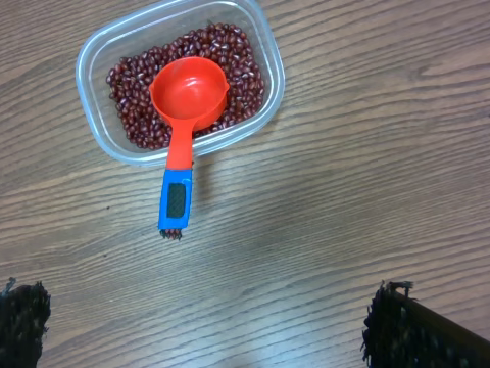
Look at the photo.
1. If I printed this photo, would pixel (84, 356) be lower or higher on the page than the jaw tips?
Lower.
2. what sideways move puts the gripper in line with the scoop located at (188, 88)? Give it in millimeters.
22 mm to the left.
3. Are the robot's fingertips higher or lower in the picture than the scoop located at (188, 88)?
Lower.
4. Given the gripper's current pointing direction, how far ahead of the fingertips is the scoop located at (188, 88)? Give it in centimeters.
Around 23 cm.
